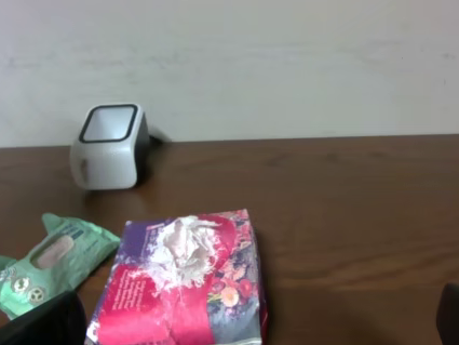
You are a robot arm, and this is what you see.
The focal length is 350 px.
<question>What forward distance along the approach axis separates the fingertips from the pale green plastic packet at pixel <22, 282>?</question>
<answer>15.5 cm</answer>
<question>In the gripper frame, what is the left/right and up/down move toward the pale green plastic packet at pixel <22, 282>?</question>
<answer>19.1 cm to the left / 11.3 cm down</answer>
